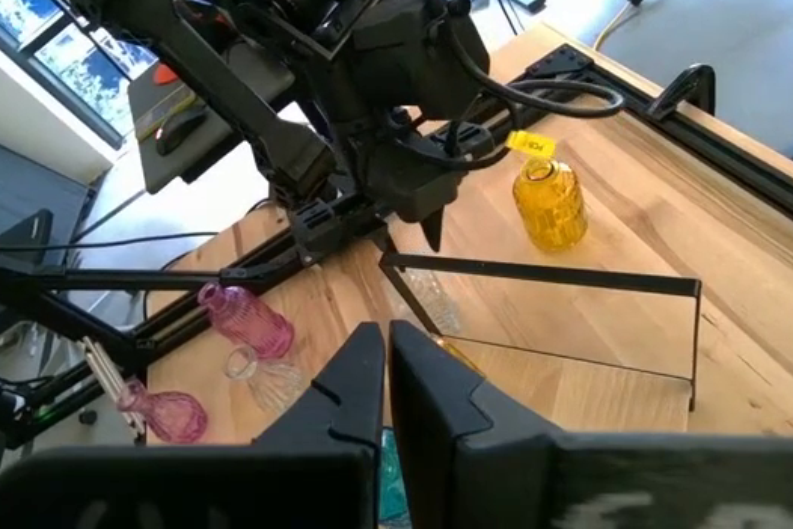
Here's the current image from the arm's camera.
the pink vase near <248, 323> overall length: 13 cm
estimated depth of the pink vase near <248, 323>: 57 cm
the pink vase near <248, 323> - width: 6 cm
